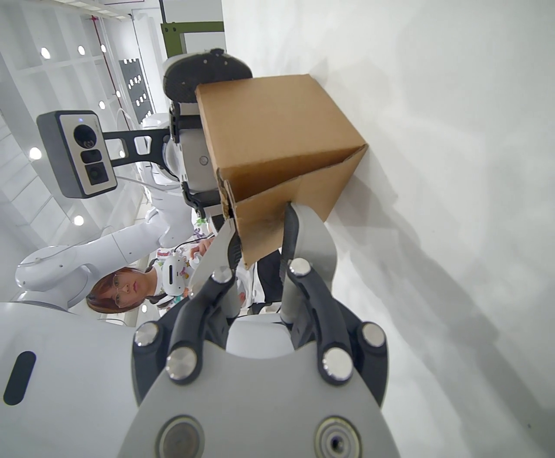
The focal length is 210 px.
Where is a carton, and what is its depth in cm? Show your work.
Pixel: (277, 142)
Edges: (216, 178), (364, 141)
Size in pixels = √((364 − 216)² + (178 − 141)²) = 153 px
True size ≈ 7.9 cm
Distance from the camera = focal length × true size ÷ size in pixels = 210 × 7.9 ÷ 153 = 10.8 cm
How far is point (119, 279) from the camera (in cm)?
76.7
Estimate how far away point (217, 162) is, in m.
0.097
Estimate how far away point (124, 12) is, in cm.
426.0
